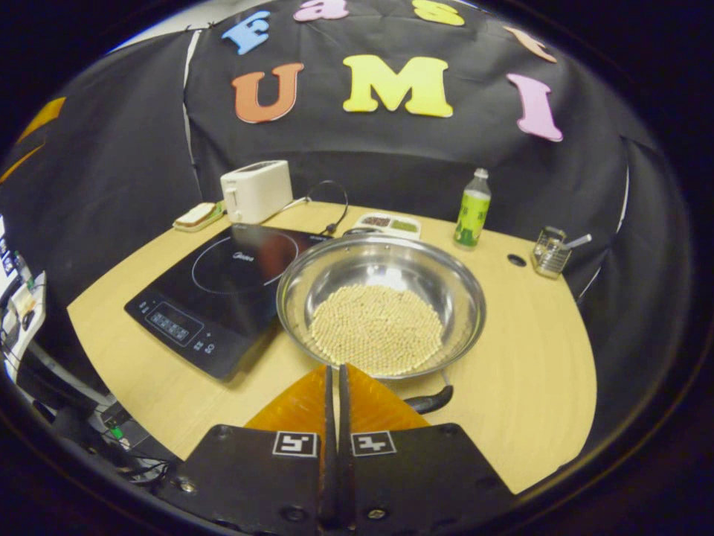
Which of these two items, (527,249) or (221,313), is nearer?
(221,313)

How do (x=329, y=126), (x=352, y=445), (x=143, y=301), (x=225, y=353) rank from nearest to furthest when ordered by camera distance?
1. (x=352, y=445)
2. (x=225, y=353)
3. (x=143, y=301)
4. (x=329, y=126)

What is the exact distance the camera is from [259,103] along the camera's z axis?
24.49 inches

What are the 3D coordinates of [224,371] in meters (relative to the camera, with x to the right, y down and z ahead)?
(-0.136, 0.122, 0.198)

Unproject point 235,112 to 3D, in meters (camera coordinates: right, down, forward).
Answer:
(-0.437, -0.684, 0.630)

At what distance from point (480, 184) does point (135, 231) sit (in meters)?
1.357

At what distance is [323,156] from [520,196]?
70.1 cm

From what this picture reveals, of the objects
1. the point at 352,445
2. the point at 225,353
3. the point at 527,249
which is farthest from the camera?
the point at 527,249

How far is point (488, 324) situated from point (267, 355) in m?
0.337

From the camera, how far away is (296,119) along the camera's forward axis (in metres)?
0.666

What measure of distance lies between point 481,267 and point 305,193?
67.3 centimetres

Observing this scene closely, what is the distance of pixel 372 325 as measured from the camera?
0.320 metres

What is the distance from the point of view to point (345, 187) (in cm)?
80.2

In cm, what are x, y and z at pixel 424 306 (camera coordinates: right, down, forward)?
(10.1, 6.4, 34.1)

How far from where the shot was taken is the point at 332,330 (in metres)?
0.306

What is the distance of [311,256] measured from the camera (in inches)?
13.88

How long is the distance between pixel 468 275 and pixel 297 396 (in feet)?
0.981

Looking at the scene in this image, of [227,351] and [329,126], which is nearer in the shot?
[227,351]

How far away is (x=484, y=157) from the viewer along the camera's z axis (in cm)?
60.6

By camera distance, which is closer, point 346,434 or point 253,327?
point 346,434

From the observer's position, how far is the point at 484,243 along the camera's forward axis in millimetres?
569

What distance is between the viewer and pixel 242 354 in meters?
0.222

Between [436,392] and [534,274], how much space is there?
1.371ft
